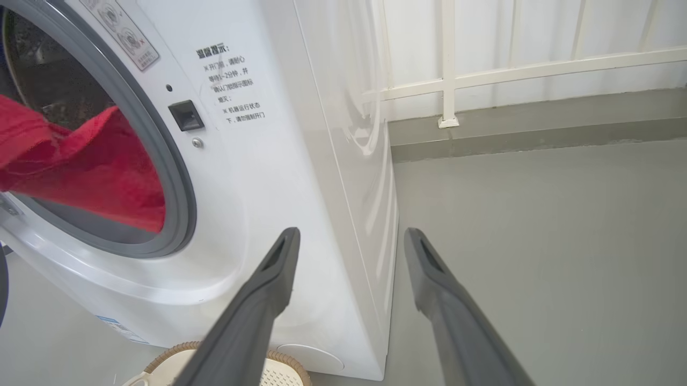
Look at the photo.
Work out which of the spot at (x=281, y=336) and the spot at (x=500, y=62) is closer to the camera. spot at (x=281, y=336)
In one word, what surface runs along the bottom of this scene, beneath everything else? Floor
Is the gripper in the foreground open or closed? It is open
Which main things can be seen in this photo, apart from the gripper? Washing machine, red cloth, basket, railing
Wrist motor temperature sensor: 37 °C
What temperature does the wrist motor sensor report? The wrist motor sensor reports 37 °C.
